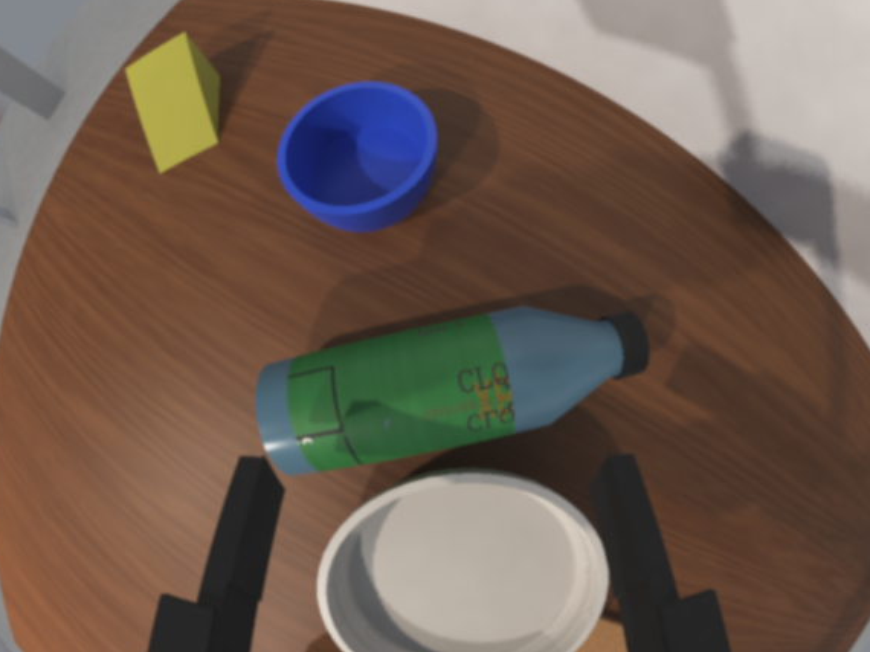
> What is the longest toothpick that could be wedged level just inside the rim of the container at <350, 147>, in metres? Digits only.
0.068
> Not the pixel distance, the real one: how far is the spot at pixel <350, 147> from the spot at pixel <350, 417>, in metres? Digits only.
0.149
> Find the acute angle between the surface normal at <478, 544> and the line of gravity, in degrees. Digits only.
0
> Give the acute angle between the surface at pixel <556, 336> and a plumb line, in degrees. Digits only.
55
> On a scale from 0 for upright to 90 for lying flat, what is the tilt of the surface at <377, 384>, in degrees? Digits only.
73
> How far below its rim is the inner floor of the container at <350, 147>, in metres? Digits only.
0.033
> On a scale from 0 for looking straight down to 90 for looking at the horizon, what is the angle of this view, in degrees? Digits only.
5
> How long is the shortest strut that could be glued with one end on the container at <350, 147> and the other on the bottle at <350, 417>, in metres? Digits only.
0.054
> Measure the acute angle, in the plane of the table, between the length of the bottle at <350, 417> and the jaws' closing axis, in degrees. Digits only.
12
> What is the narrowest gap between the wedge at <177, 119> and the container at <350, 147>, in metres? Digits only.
0.077
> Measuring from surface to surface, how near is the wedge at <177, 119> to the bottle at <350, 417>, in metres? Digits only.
0.160
